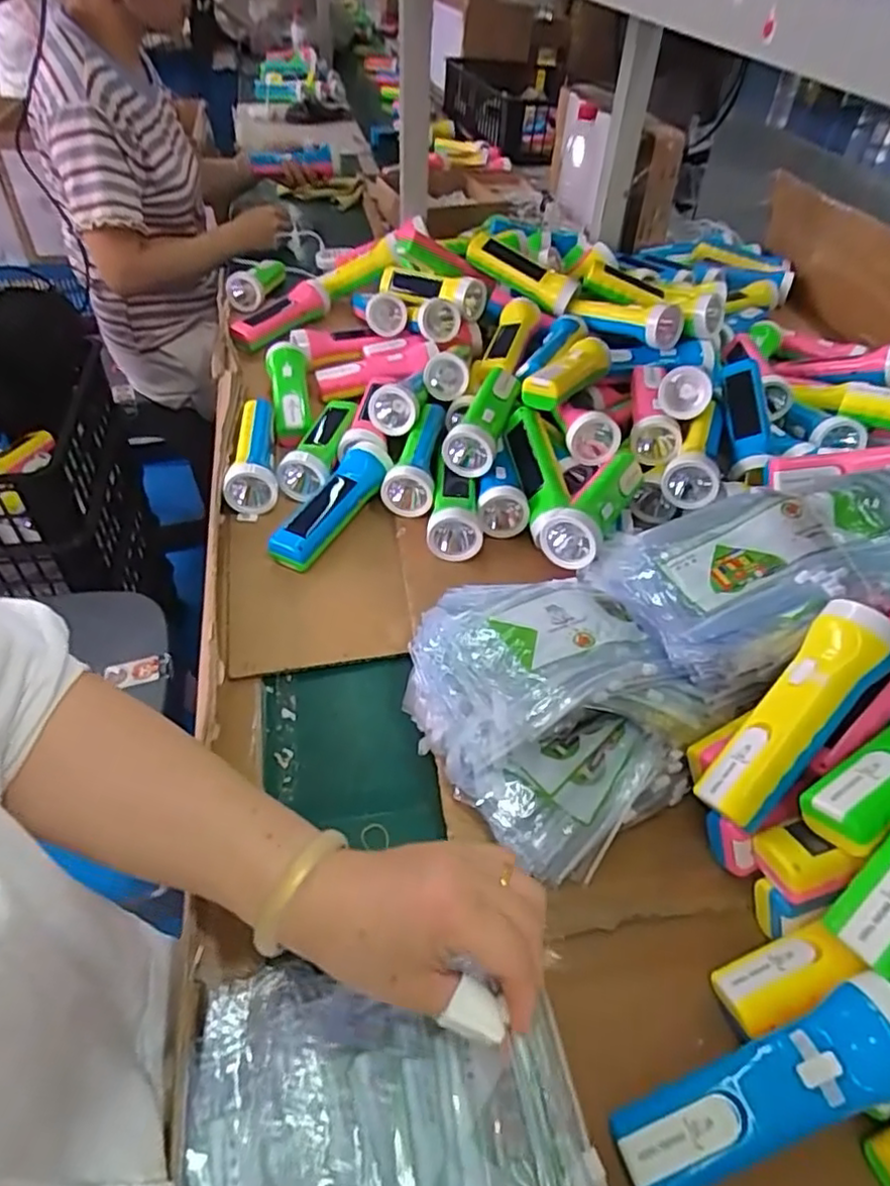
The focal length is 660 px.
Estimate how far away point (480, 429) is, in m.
0.703
